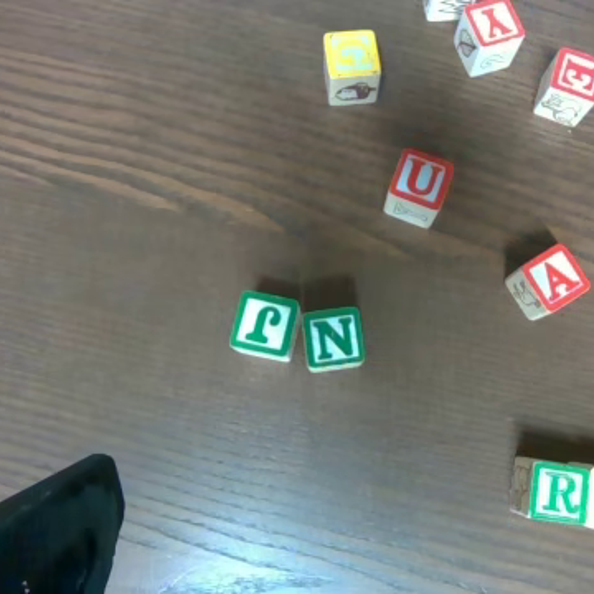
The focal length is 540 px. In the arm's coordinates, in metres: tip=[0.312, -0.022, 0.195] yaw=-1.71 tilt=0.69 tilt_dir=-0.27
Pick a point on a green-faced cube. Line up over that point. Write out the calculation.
Green-faced cube: pixel (266, 315)
Going straight down, the gripper lands at: (333, 444)
Offset right in the picture: about -0.037 m
Offset up in the picture: about 0.063 m
Picture right, in the arm's axes = (cos(yaw), sin(yaw)) = (cos(-1.71), sin(-1.71)) = (-0.139, -0.990)
Picture up, in the arm's axes = (-sin(yaw), cos(yaw)) = (0.990, -0.139)
Move = offset right * picture right + offset up * picture up = -0.037 * (-0.139, -0.990) + 0.063 * (0.990, -0.139) = (0.068, 0.028) m
Goal = tip + move = (0.312, -0.022) + (0.068, 0.028) = (0.380, 0.006) m
Length of the move = sqrt(0.068^2 + 0.028^2) = 0.074 m
Lined up to begin with (within 0.02 m)? 0.074 >= 0.02, so no
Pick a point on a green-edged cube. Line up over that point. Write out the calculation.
Green-edged cube: pixel (551, 485)
Going straight down, the gripper lands at: (333, 444)
Offset right in the picture: about 0.109 m
Offset up in the picture: about -0.019 m
Picture right, in the arm's axes = (cos(yaw), sin(yaw)) = (cos(-1.71), sin(-1.71)) = (-0.139, -0.990)
Picture up, in the arm's axes = (-sin(yaw), cos(yaw)) = (0.990, -0.139)
Move = offset right * picture right + offset up * picture up = 0.109 * (-0.139, -0.990) + (-0.019) * (0.990, -0.139) = (-0.034, -0.105) m
Goal = tip + move = (0.312, -0.022) + (-0.034, -0.105) = (0.278, -0.127) m
Length of the move = sqrt((-0.034)^2 + (-0.105)^2) = 0.110 m
Lined up to begin with (within 0.02 m)? 0.110 >= 0.02, so no
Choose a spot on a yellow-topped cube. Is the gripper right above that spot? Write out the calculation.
Yellow-topped cube: pixel (350, 58)
Going straight down, the gripper lands at: (333, 444)
Offset right in the picture: about 0.001 m
Offset up in the picture: about 0.214 m
Picture right, in the arm's axes = (cos(yaw), sin(yaw)) = (cos(-1.71), sin(-1.71)) = (-0.139, -0.990)
Picture up, in the arm's axes = (-sin(yaw), cos(yaw)) = (0.990, -0.139)
Move = offset right * picture right + offset up * picture up = 0.001 * (-0.139, -0.990) + 0.214 * (0.990, -0.139) = (0.212, -0.031) m
Goal = tip + move = (0.312, -0.022) + (0.212, -0.031) = (0.524, -0.053) m
Length of the move = sqrt(0.212^2 + (-0.031)^2) = 0.214 m
Lined up (within 0.02 m)? 0.214 >= 0.02, so no
